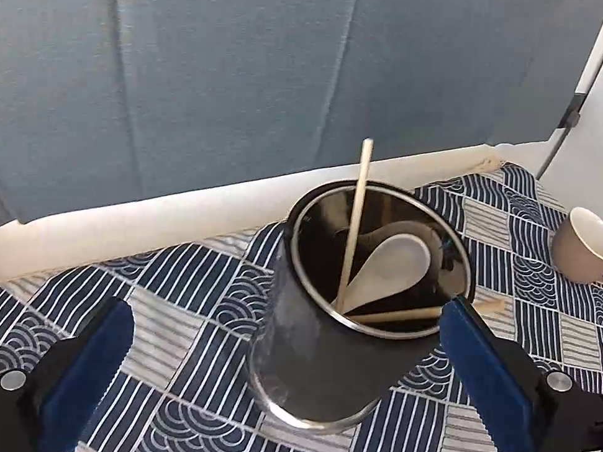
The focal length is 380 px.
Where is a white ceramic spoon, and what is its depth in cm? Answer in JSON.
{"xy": [389, 267], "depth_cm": 23.1}
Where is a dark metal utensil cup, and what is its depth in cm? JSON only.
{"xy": [323, 348], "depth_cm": 16.8}
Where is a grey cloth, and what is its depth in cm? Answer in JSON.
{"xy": [193, 7], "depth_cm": 26.1}
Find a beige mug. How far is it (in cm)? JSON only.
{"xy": [590, 255], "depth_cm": 35.3}
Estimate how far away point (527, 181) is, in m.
0.546
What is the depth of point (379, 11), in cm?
32.6
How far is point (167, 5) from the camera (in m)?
0.252
